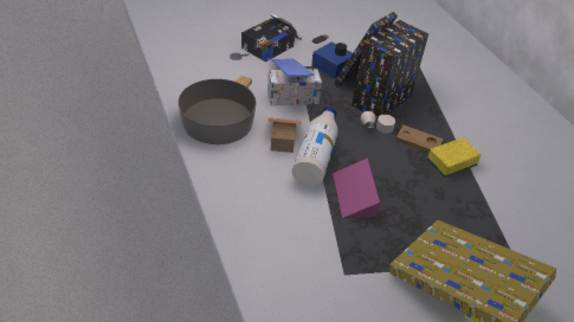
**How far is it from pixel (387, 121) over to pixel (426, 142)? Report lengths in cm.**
9.0

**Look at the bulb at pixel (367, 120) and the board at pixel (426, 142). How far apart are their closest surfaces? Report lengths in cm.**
4.7

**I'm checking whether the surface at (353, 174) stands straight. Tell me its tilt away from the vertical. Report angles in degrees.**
58

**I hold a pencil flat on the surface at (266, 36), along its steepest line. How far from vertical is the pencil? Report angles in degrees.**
90

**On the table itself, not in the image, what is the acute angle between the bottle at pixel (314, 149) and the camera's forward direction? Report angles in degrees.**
12

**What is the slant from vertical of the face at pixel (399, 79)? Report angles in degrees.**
0

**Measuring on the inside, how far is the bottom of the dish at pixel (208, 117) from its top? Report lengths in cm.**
4.6

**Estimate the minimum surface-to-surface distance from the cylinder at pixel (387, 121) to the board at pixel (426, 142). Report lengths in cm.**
1.5

